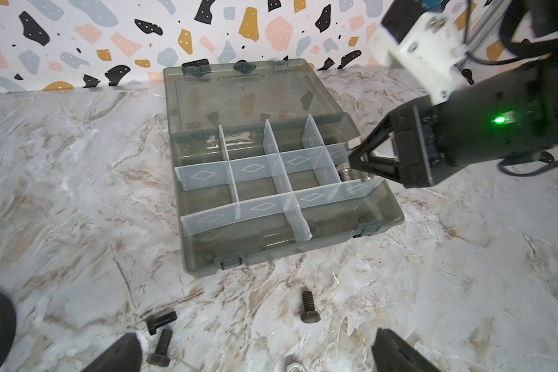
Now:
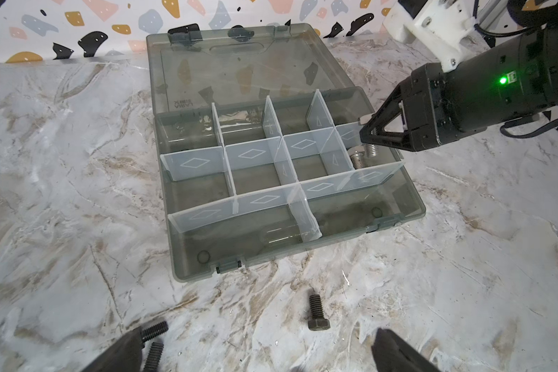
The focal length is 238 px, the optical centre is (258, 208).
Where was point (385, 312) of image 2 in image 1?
[371, 309]
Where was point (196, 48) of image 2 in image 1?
[206, 79]
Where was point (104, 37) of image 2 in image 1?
[127, 69]
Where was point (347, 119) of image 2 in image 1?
[337, 139]
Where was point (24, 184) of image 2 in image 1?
[56, 192]
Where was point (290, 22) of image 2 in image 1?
[287, 57]
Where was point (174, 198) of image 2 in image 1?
[185, 205]
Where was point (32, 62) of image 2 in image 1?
[65, 90]
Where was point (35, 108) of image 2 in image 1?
[67, 128]
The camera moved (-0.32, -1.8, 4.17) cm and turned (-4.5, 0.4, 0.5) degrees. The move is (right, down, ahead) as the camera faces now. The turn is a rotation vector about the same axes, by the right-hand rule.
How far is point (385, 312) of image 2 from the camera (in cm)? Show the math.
In image 1: (371, 309)
Lens distortion: small, but non-square pixels can throw off triangulation
Depth ≈ 28.4 cm
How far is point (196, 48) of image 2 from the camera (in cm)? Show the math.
In image 1: (206, 79)
Lens distortion: small, but non-square pixels can throw off triangulation
Depth ≈ 41.6 cm
